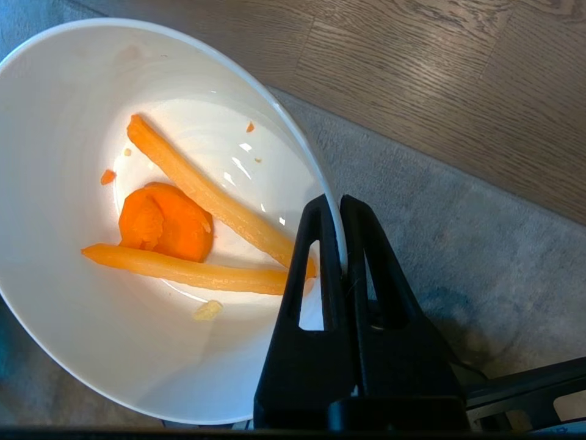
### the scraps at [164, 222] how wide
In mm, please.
35 mm

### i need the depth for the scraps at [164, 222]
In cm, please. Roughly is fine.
15 cm

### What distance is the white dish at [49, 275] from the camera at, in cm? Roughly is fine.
14 cm

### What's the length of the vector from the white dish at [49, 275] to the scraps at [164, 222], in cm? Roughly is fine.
4 cm

